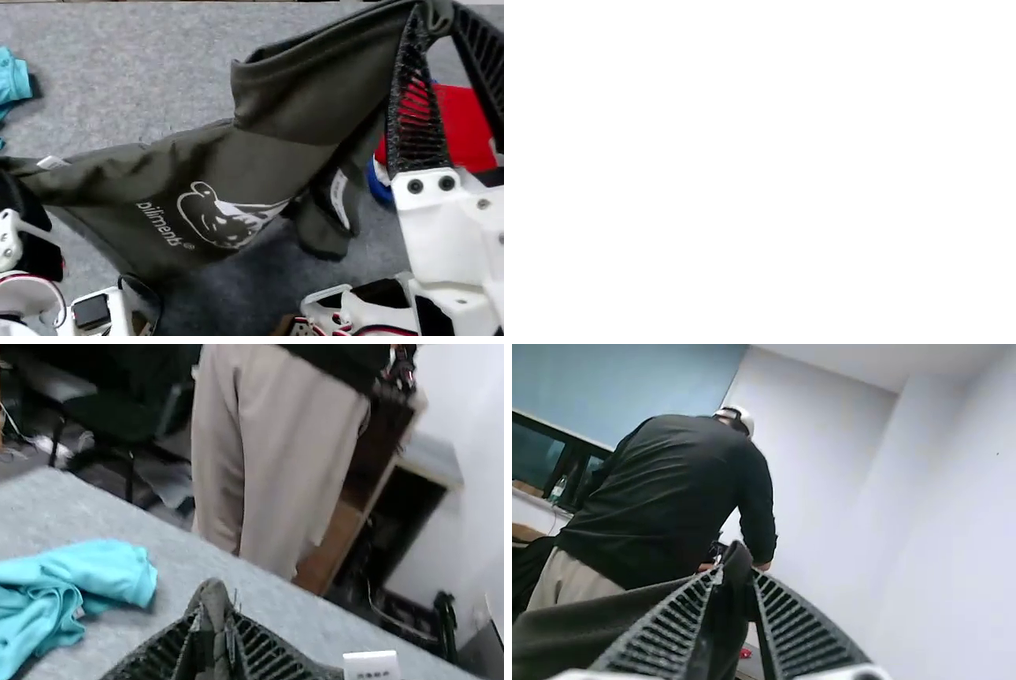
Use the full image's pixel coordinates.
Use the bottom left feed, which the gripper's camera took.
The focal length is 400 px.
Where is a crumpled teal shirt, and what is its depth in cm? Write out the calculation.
Location: (51, 592)
Edge pixels: (26, 556), (72, 643)
Size in pixels = sqrt((72 - 26)^2 + (643 - 556)^2) = 98 px
Real size: about 11.7 cm
Distance = focal length * real size / size in pixels = 400 * 11.7 / 98 = 47.8 cm
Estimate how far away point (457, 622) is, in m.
1.391
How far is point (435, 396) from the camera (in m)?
1.330
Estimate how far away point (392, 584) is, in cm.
160.3
